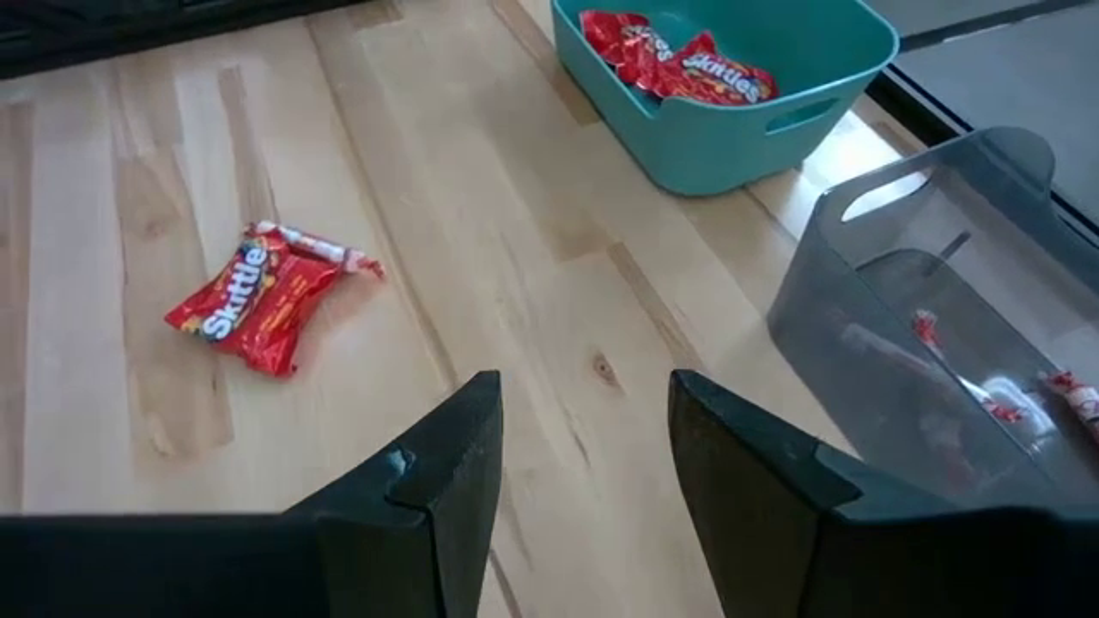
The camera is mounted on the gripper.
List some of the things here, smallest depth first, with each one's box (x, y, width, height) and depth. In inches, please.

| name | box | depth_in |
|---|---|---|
| wrapped candy | [1039, 371, 60, 70] | 10.3 |
| wrapped candy | [912, 309, 110, 113] | 11.4 |
| gray translucent plastic bin | [768, 129, 331, 376] | 11.9 |
| teal plastic basket | [553, 0, 345, 196] | 13.6 |
| wrapped candy | [653, 33, 125, 73] | 14.6 |
| wrapped candy | [580, 10, 93, 79] | 15.5 |

